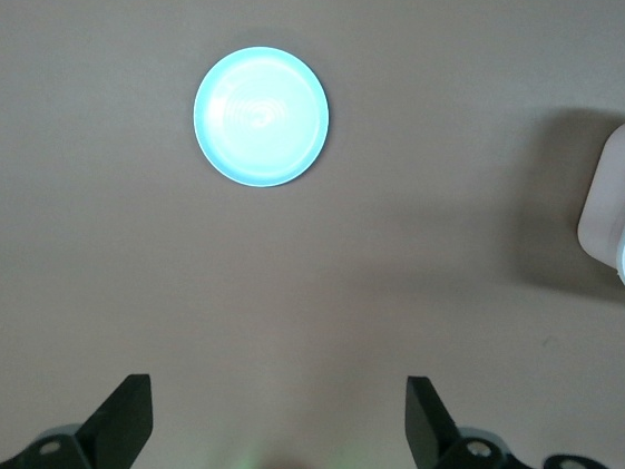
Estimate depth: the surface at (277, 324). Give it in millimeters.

665 millimeters.

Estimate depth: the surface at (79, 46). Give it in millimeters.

593 millimeters.

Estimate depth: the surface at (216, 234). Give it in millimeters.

640 millimeters.

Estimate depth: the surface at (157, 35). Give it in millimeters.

587 millimeters.

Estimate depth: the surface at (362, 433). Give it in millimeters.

699 millimeters.

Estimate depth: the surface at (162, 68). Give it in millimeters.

596 millimeters.

